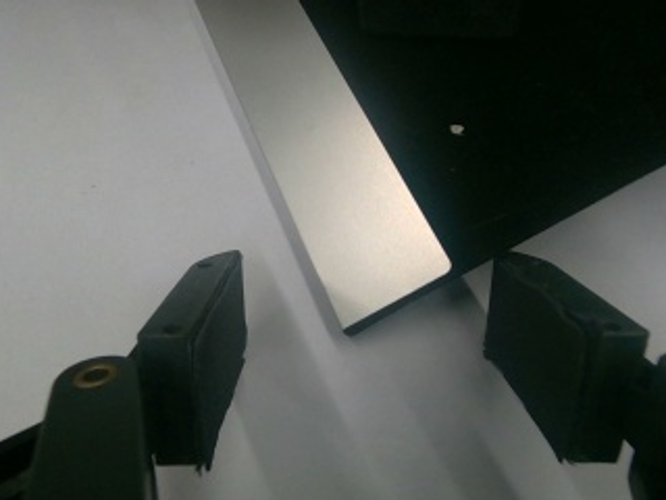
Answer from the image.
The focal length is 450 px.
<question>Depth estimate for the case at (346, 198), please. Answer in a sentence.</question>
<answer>The case at (346, 198) lies at roughly 122 mm from the camera.</answer>
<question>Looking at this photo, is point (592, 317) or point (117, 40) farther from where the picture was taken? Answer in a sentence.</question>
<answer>Of the two, point (592, 317) and point (117, 40), the farther is point (117, 40).</answer>
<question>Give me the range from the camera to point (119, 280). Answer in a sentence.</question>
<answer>The picture puts point (119, 280) at a depth of 113 mm.</answer>
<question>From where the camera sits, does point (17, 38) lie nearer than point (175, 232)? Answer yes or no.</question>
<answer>No.</answer>
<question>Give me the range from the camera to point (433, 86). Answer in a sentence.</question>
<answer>The z-distance from the camera to point (433, 86) is 132 mm.</answer>
